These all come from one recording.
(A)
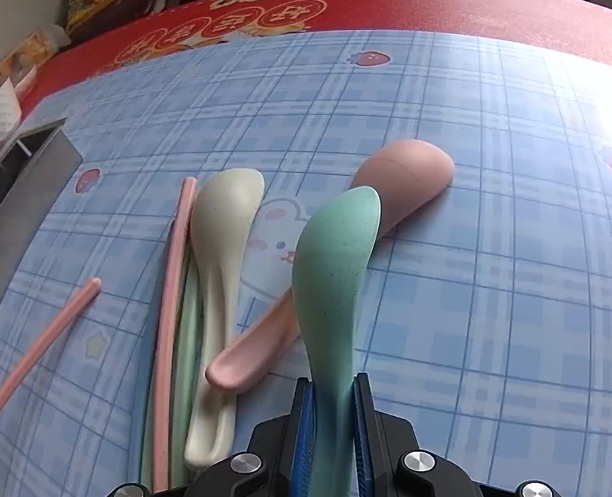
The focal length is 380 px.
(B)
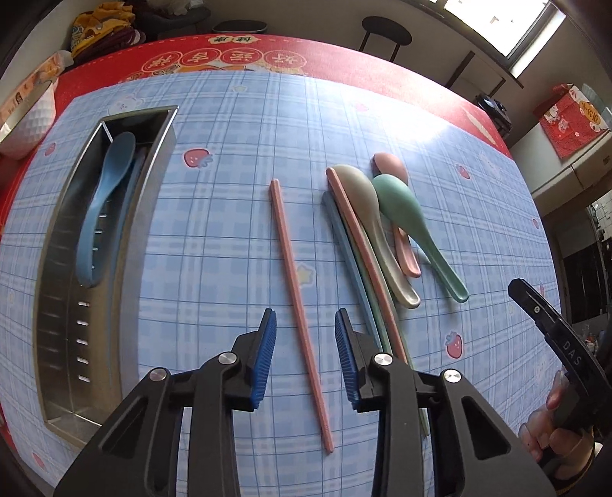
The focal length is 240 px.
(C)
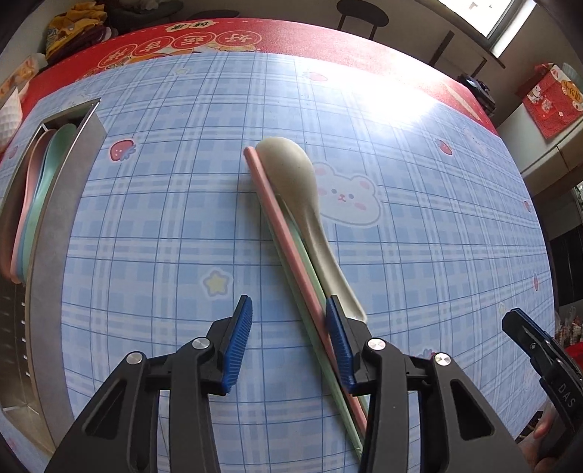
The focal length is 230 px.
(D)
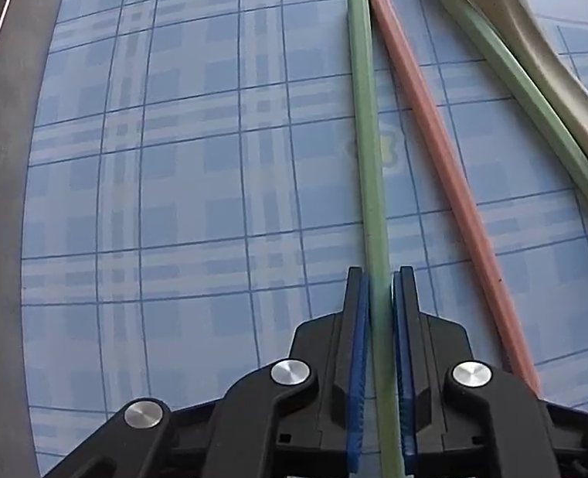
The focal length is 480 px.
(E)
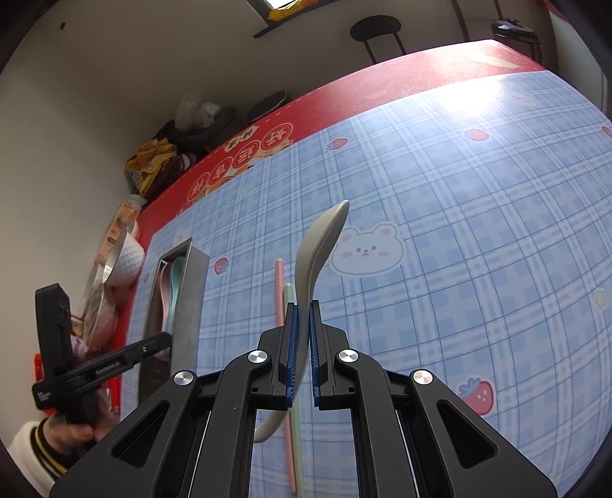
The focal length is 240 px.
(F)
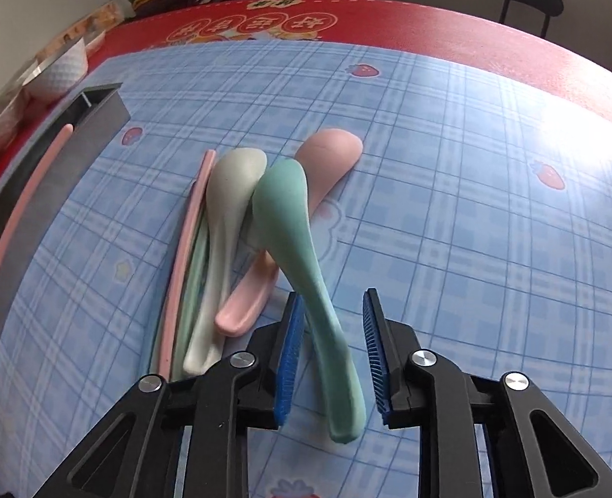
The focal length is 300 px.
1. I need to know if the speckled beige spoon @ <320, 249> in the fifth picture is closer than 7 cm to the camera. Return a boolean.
False
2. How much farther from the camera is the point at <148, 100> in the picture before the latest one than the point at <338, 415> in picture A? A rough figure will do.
81 cm.
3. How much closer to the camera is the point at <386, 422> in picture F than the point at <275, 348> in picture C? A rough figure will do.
6 cm.
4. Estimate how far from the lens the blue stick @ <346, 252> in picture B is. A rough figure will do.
Approximately 18 cm.
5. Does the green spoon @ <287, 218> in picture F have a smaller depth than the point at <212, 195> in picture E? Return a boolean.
True
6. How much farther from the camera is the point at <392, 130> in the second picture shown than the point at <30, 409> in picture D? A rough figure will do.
13 cm.
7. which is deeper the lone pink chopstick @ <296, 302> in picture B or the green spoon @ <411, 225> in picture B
The green spoon.
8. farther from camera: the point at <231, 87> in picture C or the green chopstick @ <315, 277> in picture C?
The point at <231, 87> in picture C.
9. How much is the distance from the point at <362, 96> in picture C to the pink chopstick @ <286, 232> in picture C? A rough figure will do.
Approximately 21 cm.
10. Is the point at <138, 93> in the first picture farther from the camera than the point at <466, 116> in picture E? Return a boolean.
True
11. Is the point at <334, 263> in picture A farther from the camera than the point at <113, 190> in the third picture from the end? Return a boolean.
False
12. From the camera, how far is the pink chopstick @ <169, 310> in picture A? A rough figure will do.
Approximately 15 cm.
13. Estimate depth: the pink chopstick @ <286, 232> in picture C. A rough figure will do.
Approximately 13 cm.
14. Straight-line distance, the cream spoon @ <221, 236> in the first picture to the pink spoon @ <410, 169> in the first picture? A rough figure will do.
Approximately 8 cm.
